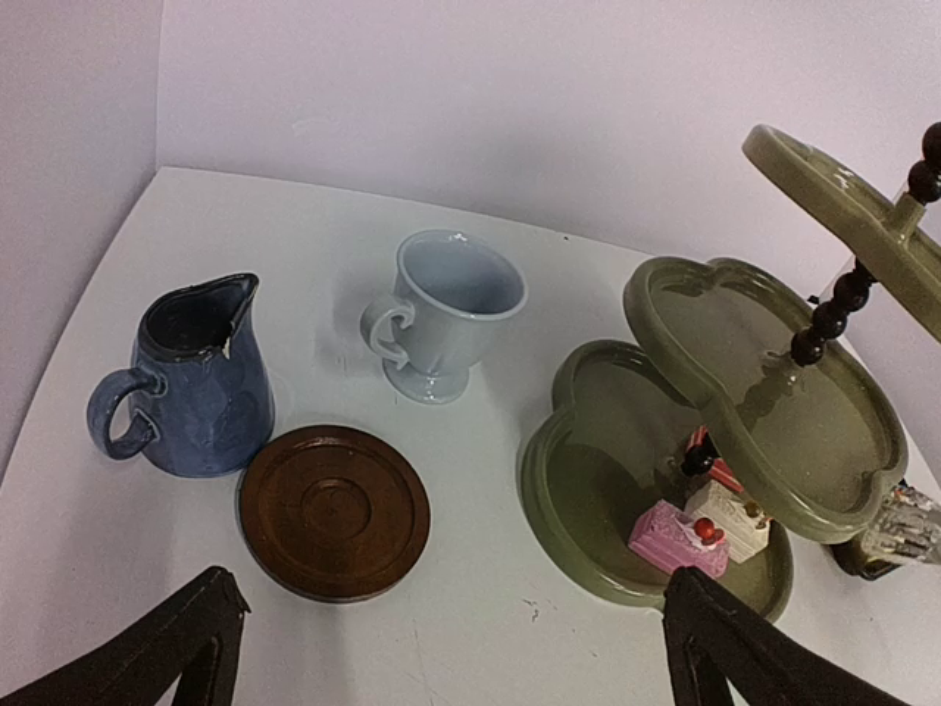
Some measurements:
[request] If the dark blue glazed mug were nudged toward the picture's centre line, which way would it travel, left or right?
[reply] right
[request] Is the right half of the image free of the dark blue glazed mug?
[reply] yes
